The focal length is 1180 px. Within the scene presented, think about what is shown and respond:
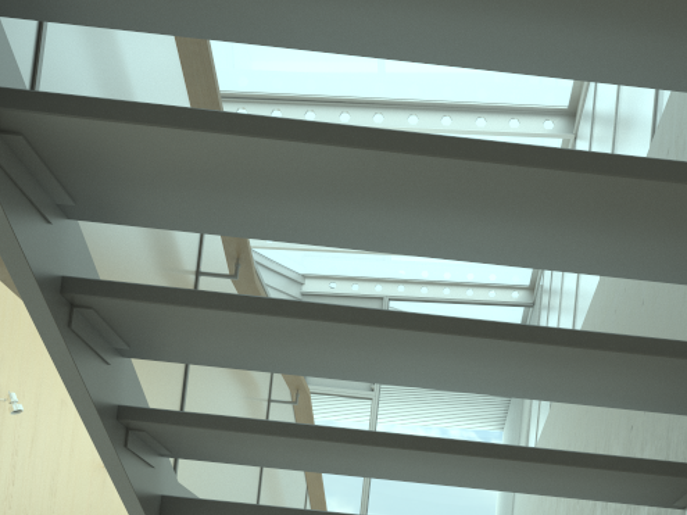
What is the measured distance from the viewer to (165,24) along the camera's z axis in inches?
86.2

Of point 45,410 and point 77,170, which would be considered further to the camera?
point 45,410

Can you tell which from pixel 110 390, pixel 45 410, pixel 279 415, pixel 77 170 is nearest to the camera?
pixel 77 170

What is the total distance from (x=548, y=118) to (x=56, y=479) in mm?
5867

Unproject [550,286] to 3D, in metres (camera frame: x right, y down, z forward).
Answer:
(2.11, 0.27, 12.38)

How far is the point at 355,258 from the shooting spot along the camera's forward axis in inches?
606

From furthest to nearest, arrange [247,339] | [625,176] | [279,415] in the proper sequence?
1. [279,415]
2. [247,339]
3. [625,176]

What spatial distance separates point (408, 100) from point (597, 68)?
9119mm

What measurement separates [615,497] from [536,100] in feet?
26.4

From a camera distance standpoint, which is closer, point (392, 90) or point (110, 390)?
point (110, 390)

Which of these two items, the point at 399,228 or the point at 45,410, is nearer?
the point at 399,228

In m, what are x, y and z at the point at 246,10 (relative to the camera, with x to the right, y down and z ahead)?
(-0.15, -0.37, 2.11)

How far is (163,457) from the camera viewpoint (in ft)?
11.4

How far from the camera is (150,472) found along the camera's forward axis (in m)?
3.34

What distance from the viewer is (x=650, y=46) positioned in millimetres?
2009

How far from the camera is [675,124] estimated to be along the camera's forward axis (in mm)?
4552

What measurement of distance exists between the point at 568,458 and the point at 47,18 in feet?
4.88

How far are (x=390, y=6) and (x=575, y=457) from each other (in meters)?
1.30

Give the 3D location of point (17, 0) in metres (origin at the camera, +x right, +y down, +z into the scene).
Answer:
(-0.52, -0.39, 2.20)

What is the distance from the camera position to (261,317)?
8.46ft

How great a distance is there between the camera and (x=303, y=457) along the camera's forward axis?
10.5 ft

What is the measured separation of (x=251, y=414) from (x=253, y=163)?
9.14 feet

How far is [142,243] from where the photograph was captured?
328 cm
